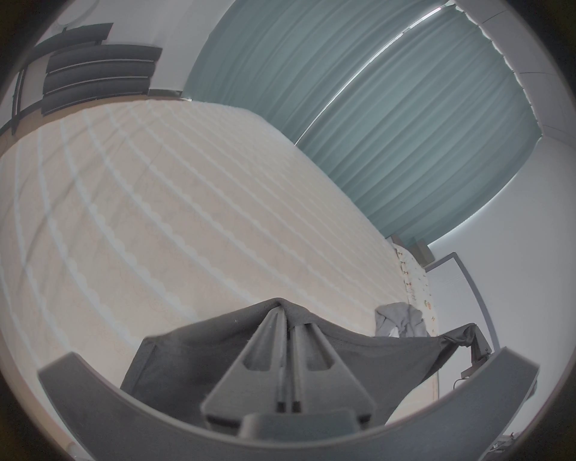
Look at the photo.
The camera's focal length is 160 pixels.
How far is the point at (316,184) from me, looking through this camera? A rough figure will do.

Around 801 mm.

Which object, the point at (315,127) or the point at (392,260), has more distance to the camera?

The point at (315,127).

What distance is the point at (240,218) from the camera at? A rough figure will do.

Around 337 mm.

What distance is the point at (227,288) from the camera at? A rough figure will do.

Around 234 mm.

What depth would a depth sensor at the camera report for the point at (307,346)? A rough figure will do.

Around 59 mm.

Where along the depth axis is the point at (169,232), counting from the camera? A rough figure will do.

Around 220 mm.

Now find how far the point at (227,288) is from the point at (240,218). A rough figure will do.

Around 158 mm.

